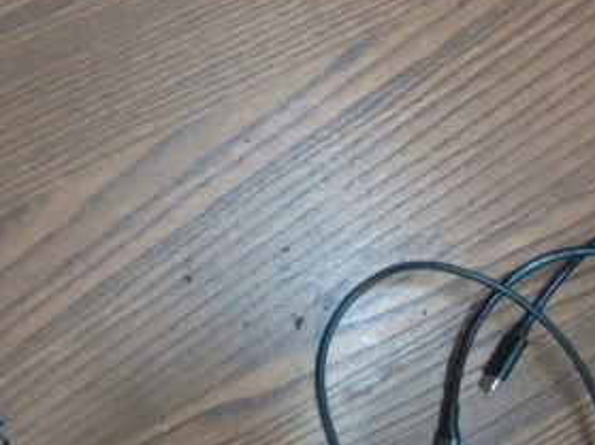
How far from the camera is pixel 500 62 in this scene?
1.150 ft

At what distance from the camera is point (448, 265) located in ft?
1.069

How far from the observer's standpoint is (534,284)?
0.327 m

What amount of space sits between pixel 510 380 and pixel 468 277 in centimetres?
5.2

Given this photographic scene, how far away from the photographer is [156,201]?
331mm

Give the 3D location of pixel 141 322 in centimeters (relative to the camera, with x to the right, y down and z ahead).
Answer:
(-7.0, 4.6, 31.9)

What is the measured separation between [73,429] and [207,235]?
4.08 inches

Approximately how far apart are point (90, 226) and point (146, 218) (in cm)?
2.5

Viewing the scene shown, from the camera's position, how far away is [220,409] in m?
0.312

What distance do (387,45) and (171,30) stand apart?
10.7cm

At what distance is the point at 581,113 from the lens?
1.134ft

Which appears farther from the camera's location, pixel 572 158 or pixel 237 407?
pixel 572 158

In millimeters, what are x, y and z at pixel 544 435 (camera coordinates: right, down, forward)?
(115, 99, 312)

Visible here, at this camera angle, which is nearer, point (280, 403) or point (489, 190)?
point (280, 403)

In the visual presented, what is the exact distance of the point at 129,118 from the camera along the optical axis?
34.0 centimetres

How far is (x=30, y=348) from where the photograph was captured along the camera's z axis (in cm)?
31.6

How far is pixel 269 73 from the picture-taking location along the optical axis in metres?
0.346

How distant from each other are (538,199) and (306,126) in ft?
0.393

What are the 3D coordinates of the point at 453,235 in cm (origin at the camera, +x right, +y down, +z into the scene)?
(7.5, 0.6, 33.1)

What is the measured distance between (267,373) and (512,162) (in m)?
0.157

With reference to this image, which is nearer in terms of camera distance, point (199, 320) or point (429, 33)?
point (199, 320)
